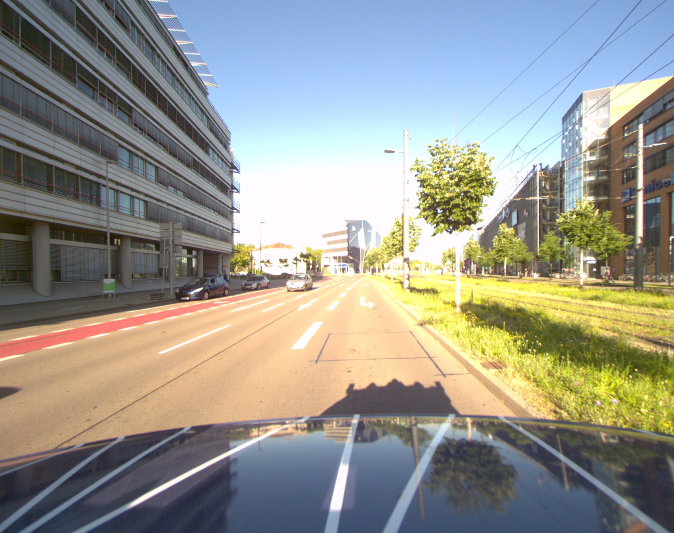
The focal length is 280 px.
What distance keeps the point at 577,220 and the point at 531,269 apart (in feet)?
171

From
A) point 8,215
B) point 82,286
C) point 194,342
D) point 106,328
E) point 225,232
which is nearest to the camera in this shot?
point 194,342

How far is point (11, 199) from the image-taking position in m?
14.0

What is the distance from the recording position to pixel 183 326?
9.92 meters

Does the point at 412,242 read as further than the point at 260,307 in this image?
Yes

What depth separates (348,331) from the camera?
7828 mm

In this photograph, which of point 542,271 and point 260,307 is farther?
point 542,271

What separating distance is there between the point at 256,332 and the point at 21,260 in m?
15.5

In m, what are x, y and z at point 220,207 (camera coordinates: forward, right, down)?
(38.50, -15.14, -7.65)

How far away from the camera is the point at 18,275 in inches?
609

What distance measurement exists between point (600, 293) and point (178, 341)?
2138 cm

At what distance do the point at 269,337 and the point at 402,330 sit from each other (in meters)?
3.61

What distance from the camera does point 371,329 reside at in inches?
308

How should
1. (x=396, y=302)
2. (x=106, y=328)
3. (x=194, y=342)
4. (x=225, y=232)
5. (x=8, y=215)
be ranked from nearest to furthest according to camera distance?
(x=194, y=342) < (x=106, y=328) < (x=396, y=302) < (x=8, y=215) < (x=225, y=232)

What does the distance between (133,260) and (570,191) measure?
62286mm

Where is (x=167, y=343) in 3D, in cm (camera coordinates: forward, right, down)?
(747, -428, 197)

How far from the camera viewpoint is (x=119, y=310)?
1522 centimetres

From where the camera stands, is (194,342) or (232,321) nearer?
(194,342)

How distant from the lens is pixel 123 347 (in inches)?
287

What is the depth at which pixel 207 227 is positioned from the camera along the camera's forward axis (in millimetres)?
34558

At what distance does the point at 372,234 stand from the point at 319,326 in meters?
68.2

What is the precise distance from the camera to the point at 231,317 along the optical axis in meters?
11.5

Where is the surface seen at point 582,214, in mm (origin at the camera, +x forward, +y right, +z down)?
(18109, 16875, -3568)
